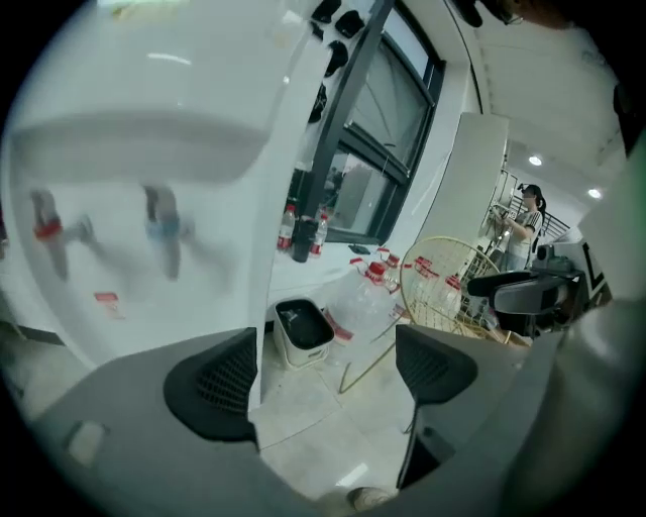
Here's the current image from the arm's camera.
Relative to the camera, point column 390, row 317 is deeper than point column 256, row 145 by 0.794 meters.
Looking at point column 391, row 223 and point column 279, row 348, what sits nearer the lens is point column 279, row 348.
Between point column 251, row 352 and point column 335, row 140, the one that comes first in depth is point column 251, row 352.
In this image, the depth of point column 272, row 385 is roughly 0.490 meters.
